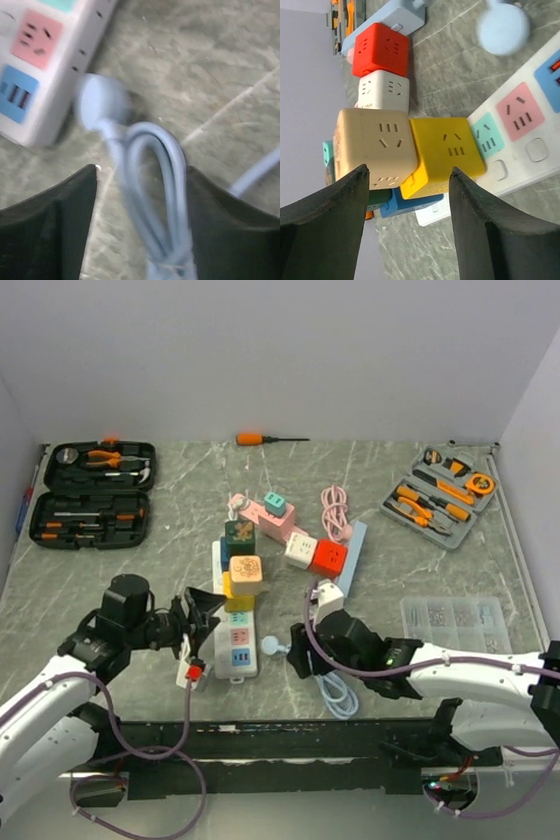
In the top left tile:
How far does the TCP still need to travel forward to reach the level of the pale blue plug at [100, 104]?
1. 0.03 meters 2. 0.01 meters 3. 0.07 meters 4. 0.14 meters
1
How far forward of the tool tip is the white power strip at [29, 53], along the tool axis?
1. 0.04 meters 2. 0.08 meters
2
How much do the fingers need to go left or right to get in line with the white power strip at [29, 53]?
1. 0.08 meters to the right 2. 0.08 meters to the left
2
